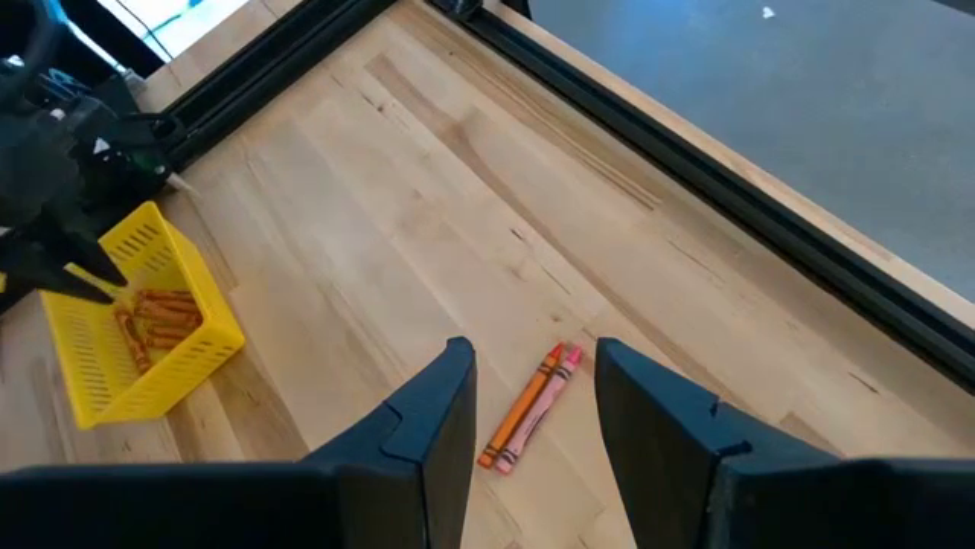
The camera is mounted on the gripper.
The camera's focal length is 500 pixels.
Q1. To increase the distance from the orange crayon at pixel (537, 383), which vertical direction in the image should the gripper take? Answer in JSON.
A1. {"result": "up"}

Q2. i want the pink crayon at pixel (512, 450) where the orange crayon at pixel (537, 383) is. how far left/right, up/down and forward/back in camera terms? (in cm) Count left and up and forward as positive. Answer in JSON.
A2. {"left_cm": -1.6, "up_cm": 4.0, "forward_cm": 1.0}

